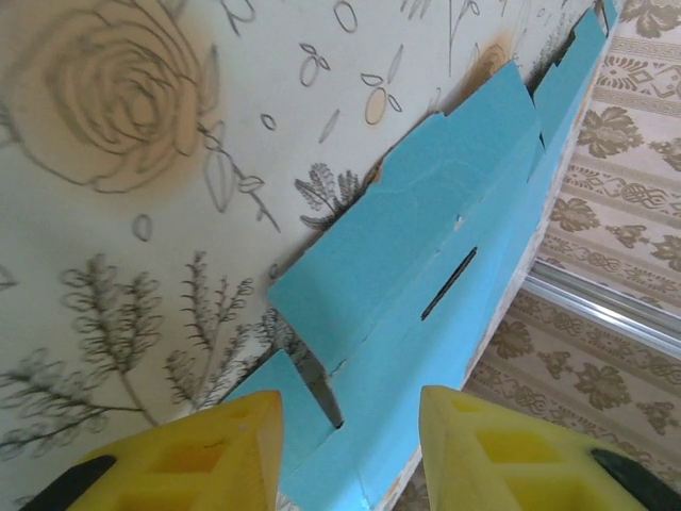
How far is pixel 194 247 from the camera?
7.6 cm

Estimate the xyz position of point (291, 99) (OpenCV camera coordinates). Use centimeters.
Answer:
(-1.0, -3.0, 8.0)

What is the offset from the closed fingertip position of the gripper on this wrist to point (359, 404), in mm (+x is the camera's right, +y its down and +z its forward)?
(3, 15, 45)

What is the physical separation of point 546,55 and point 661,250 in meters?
0.436

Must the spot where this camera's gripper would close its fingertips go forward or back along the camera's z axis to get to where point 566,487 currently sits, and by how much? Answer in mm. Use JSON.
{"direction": "back", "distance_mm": 36}

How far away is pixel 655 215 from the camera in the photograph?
1.593ft

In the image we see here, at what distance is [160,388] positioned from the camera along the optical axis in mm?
84

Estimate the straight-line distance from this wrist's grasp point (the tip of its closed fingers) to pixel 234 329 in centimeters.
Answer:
3.2

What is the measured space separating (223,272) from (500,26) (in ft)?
0.441

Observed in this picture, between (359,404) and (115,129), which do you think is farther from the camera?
(359,404)

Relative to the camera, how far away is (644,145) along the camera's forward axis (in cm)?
43.1

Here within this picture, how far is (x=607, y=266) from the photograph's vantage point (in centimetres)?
59.6

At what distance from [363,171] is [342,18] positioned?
0.040 meters

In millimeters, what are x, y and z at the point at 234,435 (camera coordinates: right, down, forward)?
(-19, 30, 70)

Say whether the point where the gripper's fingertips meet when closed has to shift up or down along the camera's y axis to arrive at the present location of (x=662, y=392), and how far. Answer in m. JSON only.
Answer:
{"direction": "down", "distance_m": 0.154}

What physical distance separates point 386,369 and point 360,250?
0.179 feet

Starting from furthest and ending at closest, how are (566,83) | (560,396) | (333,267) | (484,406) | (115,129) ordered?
1. (560,396)
2. (566,83)
3. (333,267)
4. (484,406)
5. (115,129)

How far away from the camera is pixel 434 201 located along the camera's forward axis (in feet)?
0.413

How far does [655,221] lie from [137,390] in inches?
23.21

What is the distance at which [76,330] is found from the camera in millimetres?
64

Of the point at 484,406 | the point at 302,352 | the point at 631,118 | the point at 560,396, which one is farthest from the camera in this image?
the point at 560,396

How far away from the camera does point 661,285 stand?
563 mm

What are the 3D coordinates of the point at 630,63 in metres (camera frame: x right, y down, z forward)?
(0.266, -0.179, 0.381)

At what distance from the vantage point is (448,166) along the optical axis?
13.0 cm

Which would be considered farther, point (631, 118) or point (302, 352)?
point (631, 118)
